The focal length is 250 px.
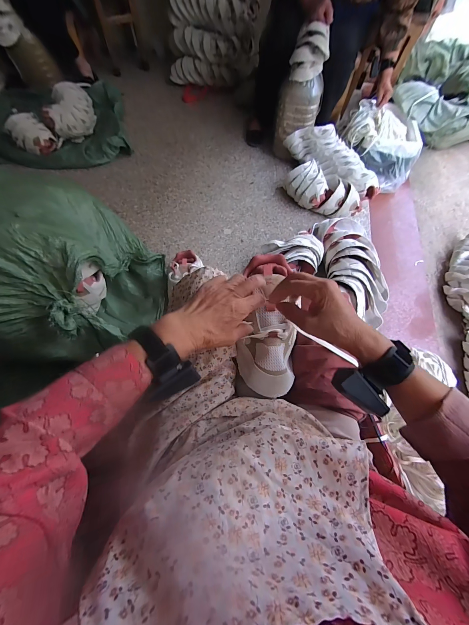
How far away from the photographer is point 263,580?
0.166m

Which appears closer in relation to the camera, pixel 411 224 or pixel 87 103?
pixel 411 224

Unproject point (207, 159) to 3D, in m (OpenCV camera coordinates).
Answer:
(-0.142, -0.815, 1.342)

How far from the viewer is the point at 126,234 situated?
0.968 metres

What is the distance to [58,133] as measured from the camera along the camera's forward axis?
125.8cm

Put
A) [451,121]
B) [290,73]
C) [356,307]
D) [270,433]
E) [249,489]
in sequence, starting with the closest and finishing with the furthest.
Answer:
1. [249,489]
2. [270,433]
3. [356,307]
4. [290,73]
5. [451,121]

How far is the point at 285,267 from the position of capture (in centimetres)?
47.4

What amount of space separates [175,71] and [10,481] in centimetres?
226.1

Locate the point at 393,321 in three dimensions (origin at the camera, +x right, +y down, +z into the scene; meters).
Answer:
(0.604, 0.033, 0.953)

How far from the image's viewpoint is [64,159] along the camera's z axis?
1275 mm

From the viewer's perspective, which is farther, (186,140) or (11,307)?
(186,140)

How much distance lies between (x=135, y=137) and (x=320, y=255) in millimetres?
1262

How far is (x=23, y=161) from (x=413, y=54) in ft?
7.383

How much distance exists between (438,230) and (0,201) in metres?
1.749

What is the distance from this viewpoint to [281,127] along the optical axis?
1.301 metres

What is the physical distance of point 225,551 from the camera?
0.187 metres

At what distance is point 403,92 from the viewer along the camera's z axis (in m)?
1.363

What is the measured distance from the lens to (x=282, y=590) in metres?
0.158

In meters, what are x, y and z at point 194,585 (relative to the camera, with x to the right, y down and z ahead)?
(-0.023, 0.161, 0.148)

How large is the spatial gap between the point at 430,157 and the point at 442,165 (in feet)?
0.368

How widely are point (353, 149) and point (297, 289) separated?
129.9 cm

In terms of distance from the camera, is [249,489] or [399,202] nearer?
[249,489]

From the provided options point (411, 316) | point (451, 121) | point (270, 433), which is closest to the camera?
point (270, 433)
